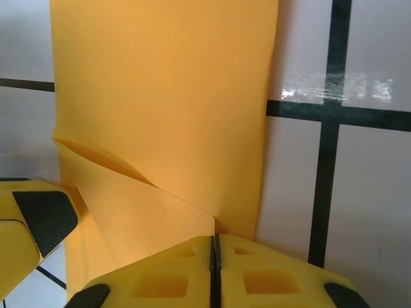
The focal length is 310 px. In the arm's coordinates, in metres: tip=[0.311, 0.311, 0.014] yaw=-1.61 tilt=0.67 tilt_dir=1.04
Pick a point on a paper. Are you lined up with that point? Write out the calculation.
Paper: pixel (162, 61)
Where the gripper would land, going straight down: (219, 249)
Error right in the image ≈ -0.017 m
Error up in the image ≈ 0.056 m
Image right, in the arm's axes = (cos(yaw), sin(yaw)) = (cos(-1.61), sin(-1.61)) = (-0.039, -0.999)
Image up, in the arm's axes = (-sin(yaw), cos(yaw)) = (0.999, -0.039)
Move = error right * image right + error up * image up = -0.017 * (-0.039, -0.999) + 0.056 * (0.999, -0.039) = (0.057, 0.015) m
Target = tip + move = (0.311, 0.311) + (0.057, 0.015) = (0.368, 0.326) m
Distance to move = sqrt(0.057^2 + 0.015^2) = 0.059 m
Lined up (within 0.02 m)? 0.059 >= 0.02, so no
